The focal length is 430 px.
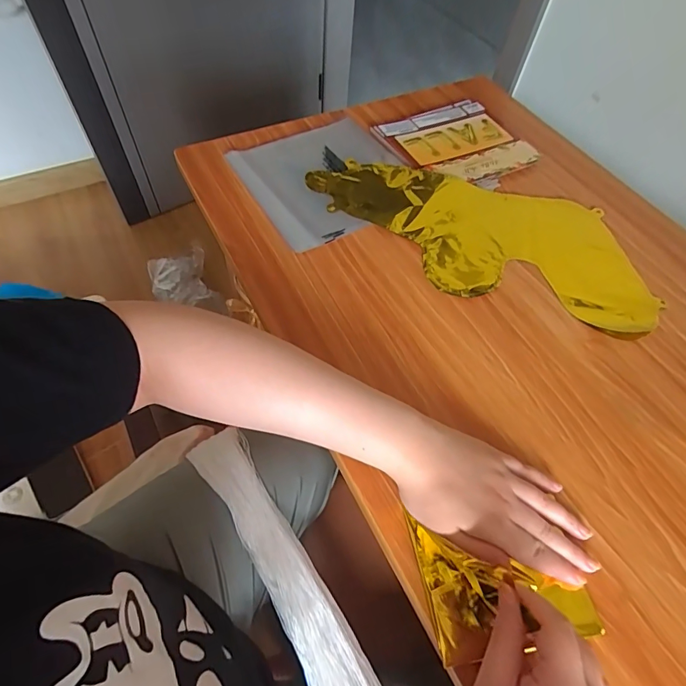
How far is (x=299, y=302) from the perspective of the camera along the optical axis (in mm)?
472

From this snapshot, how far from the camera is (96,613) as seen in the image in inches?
9.56

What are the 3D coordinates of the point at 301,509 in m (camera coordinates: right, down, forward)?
(-0.055, 0.220, 0.563)

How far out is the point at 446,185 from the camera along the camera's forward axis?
56.9 centimetres

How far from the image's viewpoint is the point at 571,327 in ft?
1.53

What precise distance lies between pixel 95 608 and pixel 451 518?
0.24 metres

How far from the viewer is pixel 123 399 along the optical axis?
311mm

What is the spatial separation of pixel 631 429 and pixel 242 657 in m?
0.43

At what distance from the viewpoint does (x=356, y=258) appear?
506 mm

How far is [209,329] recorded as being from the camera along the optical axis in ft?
1.08

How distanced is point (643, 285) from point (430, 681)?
526 mm

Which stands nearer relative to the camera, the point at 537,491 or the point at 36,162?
the point at 537,491

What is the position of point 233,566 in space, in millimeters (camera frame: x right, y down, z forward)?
(-127, 259, 497)

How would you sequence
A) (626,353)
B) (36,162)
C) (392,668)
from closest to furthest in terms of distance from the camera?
(626,353) < (392,668) < (36,162)

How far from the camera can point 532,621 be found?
265mm

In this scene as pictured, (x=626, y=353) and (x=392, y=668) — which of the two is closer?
(x=626, y=353)

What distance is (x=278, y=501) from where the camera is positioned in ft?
1.75

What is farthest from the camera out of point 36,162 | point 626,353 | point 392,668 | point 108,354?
point 36,162

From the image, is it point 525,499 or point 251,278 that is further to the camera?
point 251,278

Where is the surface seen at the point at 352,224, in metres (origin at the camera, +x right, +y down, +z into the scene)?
(0.012, -0.145, 0.525)

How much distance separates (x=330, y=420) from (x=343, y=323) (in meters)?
0.15

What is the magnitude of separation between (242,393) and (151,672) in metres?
0.18

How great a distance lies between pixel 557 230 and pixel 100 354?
0.53 meters
